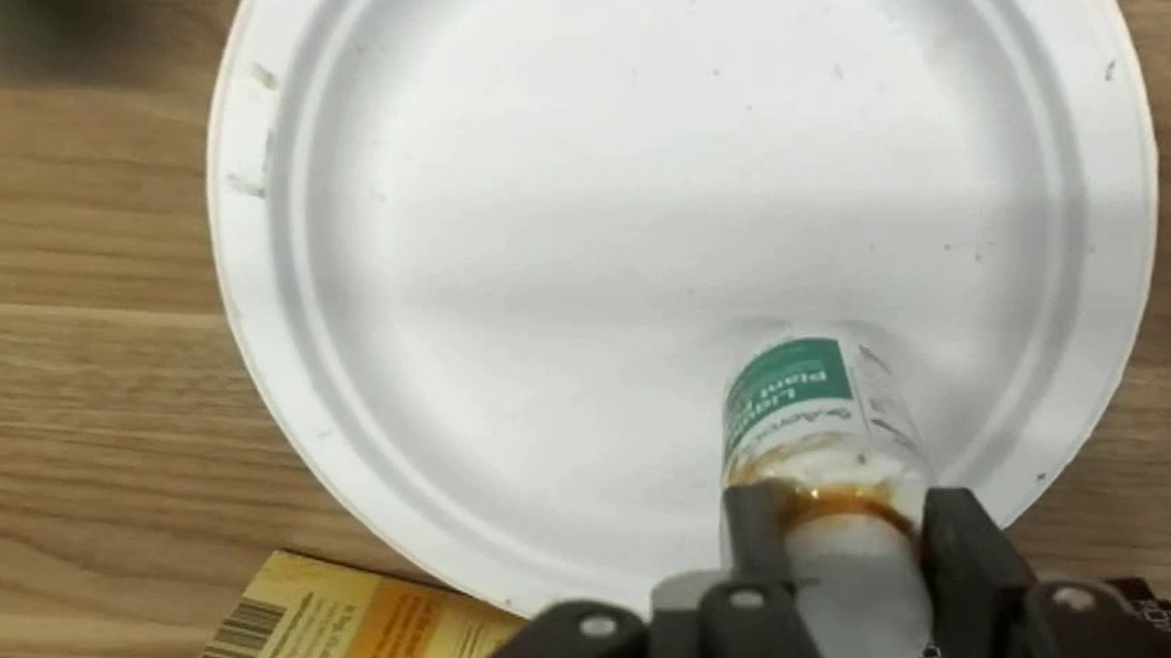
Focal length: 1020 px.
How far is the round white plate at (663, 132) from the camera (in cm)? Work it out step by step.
Actual size ≈ 21.7 cm
Edges: (215, 260), (1153, 260)
Apparent size = 1153 - 215 = 938 px
Distance from the camera = focal length × actual size / apparent size = 1020 × 21.7 / 938 = 23.6 cm
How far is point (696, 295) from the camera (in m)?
0.262
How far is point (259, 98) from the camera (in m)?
0.228
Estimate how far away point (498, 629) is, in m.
0.295
